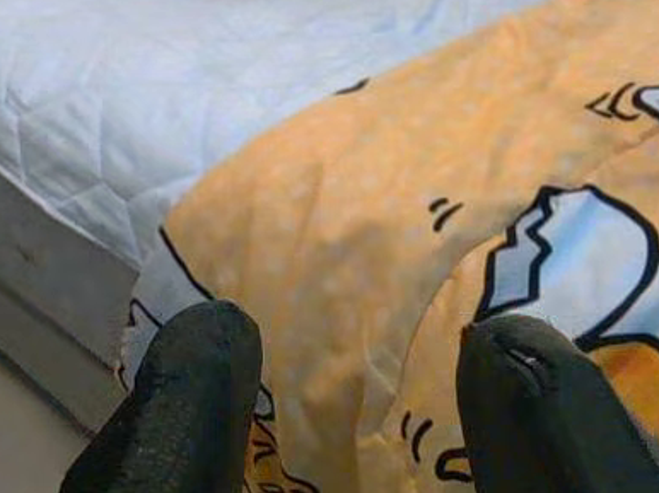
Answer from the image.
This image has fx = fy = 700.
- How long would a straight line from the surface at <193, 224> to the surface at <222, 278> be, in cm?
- 5.3 cm
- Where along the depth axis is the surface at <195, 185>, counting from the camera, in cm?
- 54.8 cm
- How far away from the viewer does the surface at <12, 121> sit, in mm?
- 707 mm
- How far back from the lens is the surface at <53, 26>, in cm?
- 79.7 cm
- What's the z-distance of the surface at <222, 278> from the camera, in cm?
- 51.2 cm
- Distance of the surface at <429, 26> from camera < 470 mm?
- No
